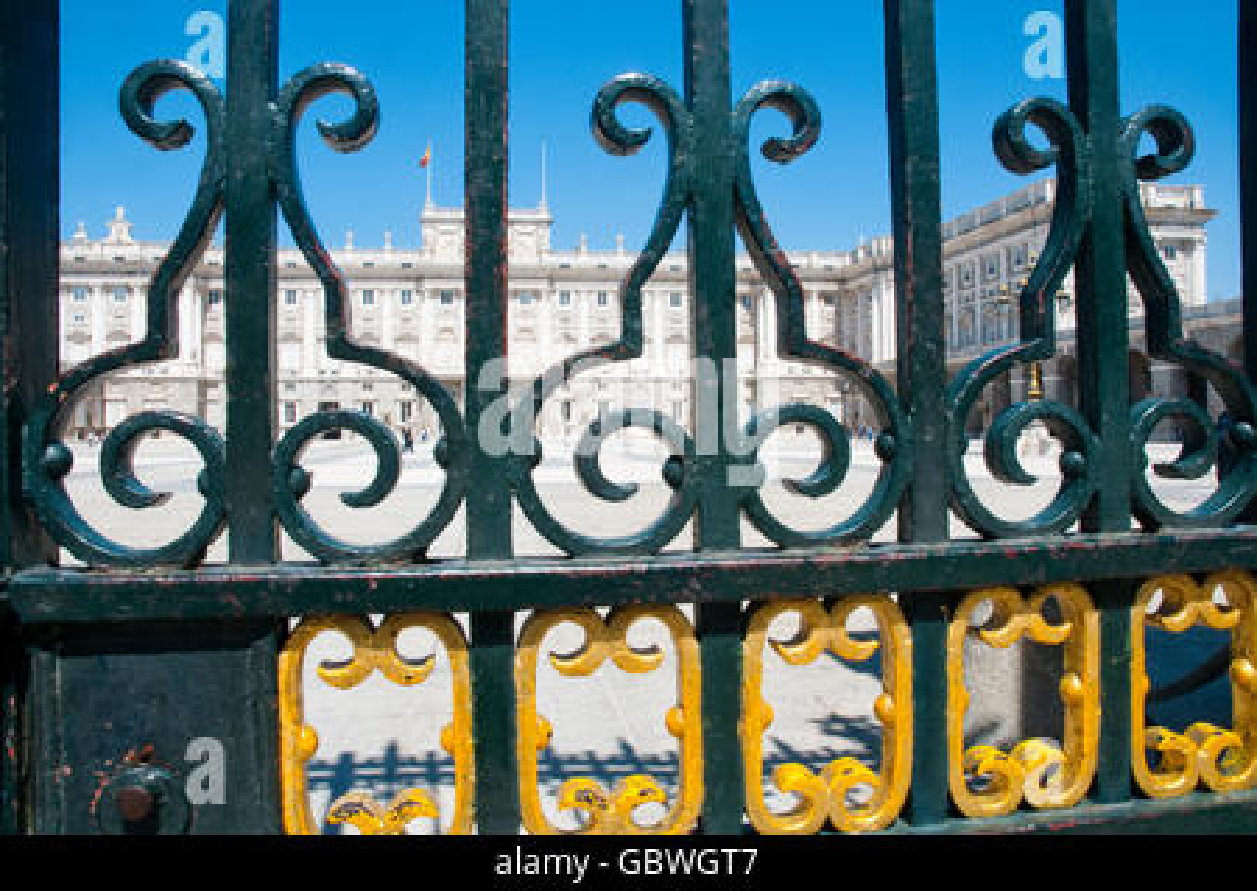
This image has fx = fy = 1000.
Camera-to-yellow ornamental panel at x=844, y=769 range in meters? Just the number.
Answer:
0.766
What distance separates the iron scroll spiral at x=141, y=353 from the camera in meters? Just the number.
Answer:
0.714
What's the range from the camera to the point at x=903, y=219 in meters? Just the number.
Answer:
0.789
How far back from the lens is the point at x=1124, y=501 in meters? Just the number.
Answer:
0.795
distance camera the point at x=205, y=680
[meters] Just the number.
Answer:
0.715
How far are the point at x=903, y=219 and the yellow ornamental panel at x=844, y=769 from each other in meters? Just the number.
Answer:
0.429
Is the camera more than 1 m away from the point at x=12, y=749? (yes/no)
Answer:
no
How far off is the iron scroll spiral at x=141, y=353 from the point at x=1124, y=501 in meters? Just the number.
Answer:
0.752
